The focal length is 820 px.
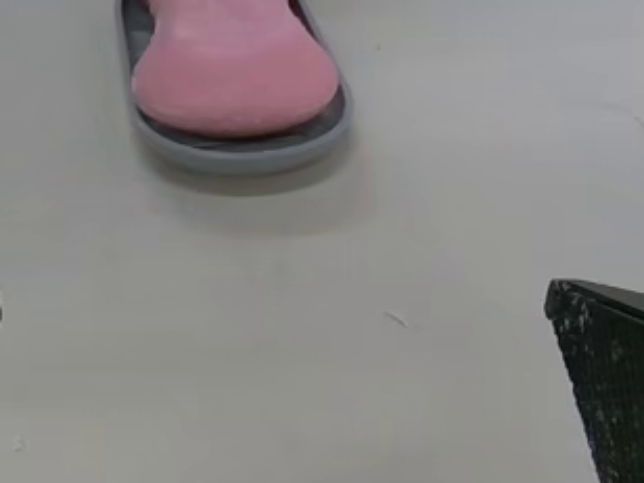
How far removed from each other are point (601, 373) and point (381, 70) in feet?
0.50

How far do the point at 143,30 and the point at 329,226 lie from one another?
97 mm

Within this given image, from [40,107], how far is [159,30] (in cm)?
3.9

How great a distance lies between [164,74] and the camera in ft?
0.61

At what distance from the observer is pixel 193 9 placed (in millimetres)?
207

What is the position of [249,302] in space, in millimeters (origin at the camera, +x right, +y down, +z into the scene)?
(-15, 12, 163)

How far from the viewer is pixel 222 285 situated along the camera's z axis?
0.544 ft

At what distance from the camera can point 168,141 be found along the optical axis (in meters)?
0.19

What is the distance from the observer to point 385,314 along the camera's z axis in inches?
6.43

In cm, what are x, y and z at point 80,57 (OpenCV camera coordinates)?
(-7.1, -5.4, 23.4)

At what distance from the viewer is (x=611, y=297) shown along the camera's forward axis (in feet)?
0.32

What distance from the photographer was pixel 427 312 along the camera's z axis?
0.540 ft

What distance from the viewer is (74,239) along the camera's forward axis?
0.17 meters

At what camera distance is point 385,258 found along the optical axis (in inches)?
6.95

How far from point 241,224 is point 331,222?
20mm

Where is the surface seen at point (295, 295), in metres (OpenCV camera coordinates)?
(-0.006, 0.011, 0.166)
